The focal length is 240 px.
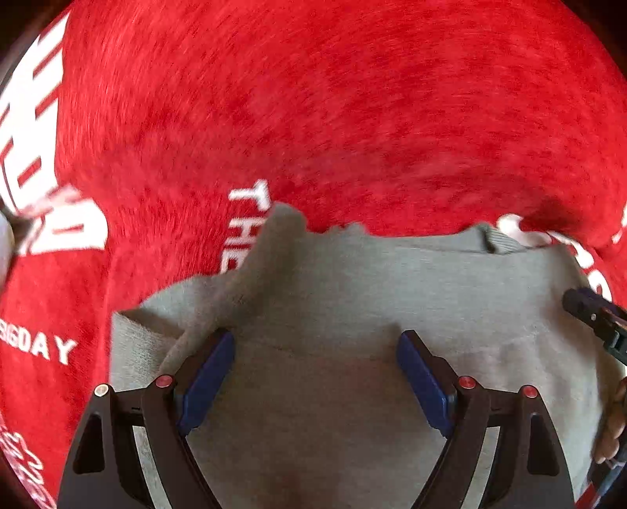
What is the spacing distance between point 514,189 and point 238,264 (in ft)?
0.765

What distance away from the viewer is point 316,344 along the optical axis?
0.121 meters

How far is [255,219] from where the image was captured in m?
0.168

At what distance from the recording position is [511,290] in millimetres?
137

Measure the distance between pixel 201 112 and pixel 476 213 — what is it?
22.0 centimetres

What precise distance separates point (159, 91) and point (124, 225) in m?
0.154

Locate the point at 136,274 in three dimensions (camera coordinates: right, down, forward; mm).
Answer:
(-136, 5, 147)

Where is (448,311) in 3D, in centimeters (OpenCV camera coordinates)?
(8.2, 2.7, 13.2)

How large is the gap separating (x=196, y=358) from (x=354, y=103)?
0.485 feet

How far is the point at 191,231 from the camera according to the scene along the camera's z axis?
16.4 centimetres

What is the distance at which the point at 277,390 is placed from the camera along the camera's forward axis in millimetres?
107

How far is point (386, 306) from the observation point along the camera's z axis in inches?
5.21

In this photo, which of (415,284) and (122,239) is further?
(122,239)

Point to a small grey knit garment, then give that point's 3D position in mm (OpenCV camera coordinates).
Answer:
(372, 282), at (33, 9, 138)

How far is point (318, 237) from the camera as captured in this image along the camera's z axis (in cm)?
14.8

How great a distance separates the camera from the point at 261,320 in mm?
124

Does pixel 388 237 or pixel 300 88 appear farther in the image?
pixel 388 237

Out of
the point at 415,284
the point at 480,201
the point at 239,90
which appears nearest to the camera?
the point at 239,90

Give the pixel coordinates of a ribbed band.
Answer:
[498, 239]
